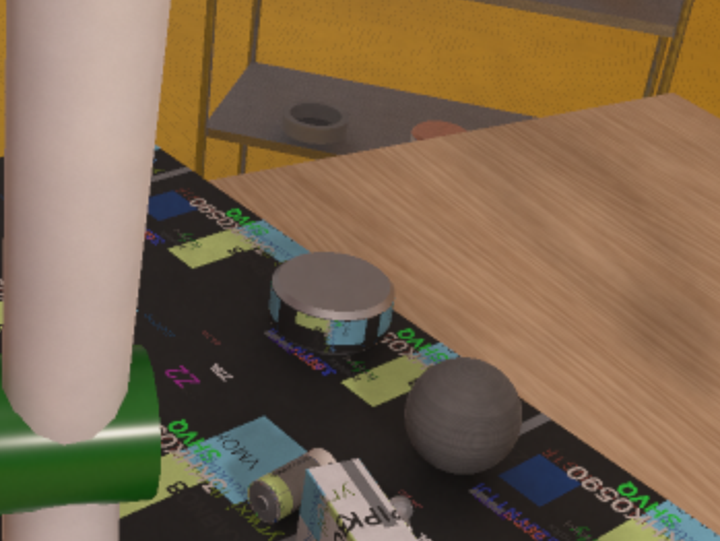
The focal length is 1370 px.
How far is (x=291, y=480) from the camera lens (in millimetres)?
769

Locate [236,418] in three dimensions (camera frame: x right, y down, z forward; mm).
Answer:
(-78, 92, 851)

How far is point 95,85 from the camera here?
0.43 metres

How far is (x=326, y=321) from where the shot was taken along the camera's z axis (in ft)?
2.97

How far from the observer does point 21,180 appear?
1.523 ft

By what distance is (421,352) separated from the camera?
3.091ft

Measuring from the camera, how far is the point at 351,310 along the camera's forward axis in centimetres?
91.0

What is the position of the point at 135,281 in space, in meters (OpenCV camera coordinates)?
(-0.085, 0.004, 0.515)

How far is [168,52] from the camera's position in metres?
2.90

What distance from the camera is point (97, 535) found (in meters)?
0.59

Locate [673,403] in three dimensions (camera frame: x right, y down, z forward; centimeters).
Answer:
(20.9, 8.9, 93.1)

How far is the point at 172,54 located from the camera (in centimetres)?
289.1
